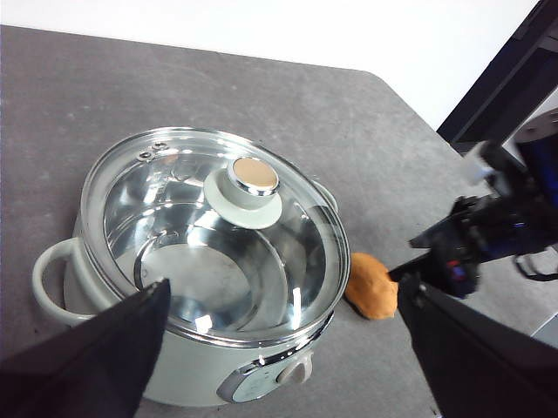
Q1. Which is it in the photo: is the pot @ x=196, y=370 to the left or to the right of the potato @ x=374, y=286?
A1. left

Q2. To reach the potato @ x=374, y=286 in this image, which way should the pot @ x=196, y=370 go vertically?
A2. up

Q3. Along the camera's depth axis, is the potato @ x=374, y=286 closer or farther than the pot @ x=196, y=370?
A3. farther

